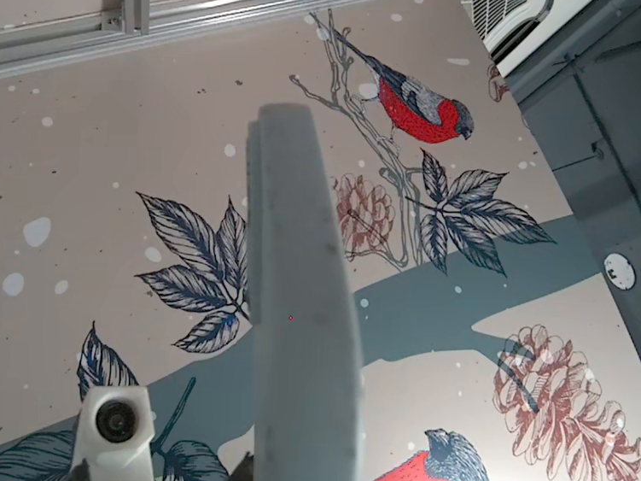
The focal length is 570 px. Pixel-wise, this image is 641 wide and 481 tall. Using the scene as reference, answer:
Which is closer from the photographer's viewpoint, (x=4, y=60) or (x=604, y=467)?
(x=4, y=60)

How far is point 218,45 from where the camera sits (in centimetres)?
79.4

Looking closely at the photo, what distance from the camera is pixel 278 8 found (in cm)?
82.7

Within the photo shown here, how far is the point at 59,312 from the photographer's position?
656 mm

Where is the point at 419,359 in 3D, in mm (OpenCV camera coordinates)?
(124, 138, 756)

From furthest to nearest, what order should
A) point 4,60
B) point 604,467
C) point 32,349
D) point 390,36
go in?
1. point 390,36
2. point 604,467
3. point 4,60
4. point 32,349

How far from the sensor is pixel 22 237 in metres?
0.66

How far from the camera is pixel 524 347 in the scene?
796 mm

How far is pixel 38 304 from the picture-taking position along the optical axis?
65.2 centimetres

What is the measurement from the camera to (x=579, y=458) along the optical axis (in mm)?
789

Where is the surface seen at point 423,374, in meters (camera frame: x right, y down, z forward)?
(0.129, 0.155, 0.752)

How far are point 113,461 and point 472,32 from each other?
0.83 m

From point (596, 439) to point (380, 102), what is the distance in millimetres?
514

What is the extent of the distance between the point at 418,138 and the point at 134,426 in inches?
24.60

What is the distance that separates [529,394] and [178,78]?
0.61 m

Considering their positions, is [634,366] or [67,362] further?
[634,366]

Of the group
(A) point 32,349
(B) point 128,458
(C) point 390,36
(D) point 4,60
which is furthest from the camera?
(C) point 390,36

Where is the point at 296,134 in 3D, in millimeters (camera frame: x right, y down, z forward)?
(-4, -17, 97)

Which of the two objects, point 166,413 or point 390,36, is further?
point 390,36

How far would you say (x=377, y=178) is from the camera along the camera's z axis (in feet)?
2.63

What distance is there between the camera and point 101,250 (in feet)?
2.24

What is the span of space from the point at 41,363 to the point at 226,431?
0.22 meters

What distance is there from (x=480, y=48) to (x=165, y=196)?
54.7 cm
